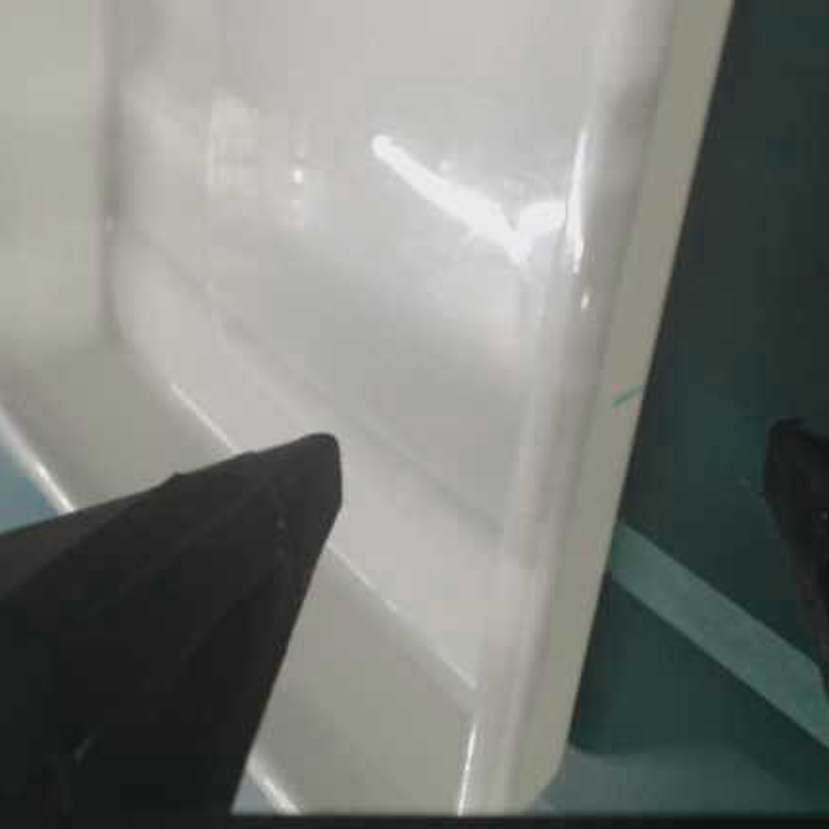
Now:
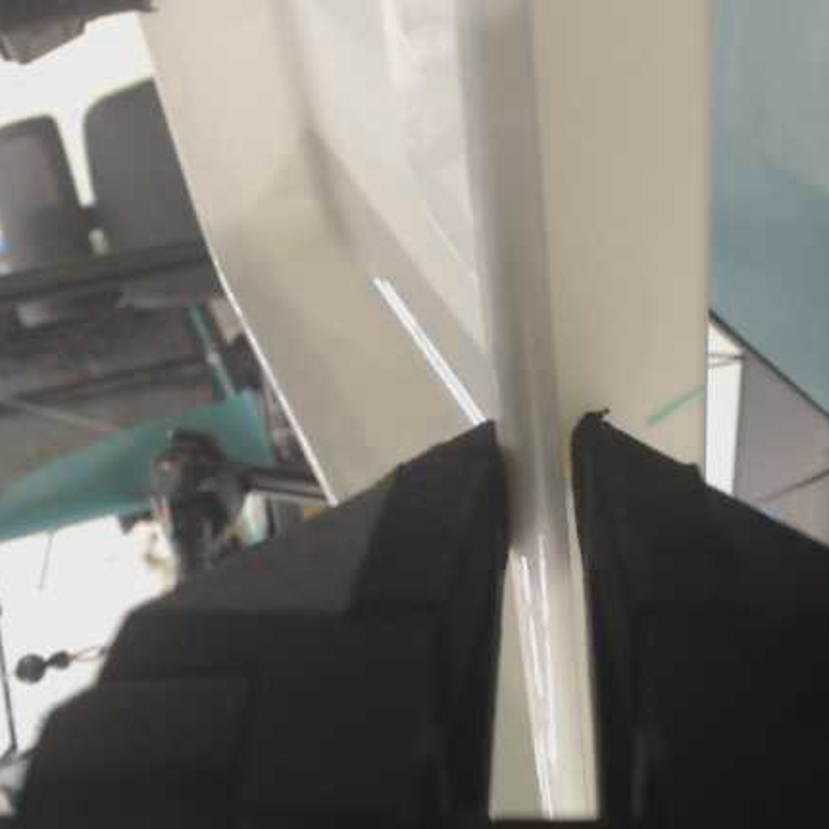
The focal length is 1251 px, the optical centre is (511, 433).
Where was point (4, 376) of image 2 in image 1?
out of view
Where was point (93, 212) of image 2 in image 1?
out of view
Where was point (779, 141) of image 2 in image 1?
out of view
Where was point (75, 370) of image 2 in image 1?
out of view
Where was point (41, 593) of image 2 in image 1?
out of view
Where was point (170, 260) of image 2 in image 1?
out of view
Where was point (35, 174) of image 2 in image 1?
out of view
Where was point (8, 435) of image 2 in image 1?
out of view
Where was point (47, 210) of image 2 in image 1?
out of view
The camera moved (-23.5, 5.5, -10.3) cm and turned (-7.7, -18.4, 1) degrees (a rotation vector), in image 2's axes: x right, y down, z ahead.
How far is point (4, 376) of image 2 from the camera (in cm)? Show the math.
Match in image 1: out of view, so can't triangulate
Depth ≈ 385.5 cm
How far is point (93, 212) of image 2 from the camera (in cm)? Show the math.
Match in image 1: out of view, so can't triangulate
Depth ≈ 244.7 cm
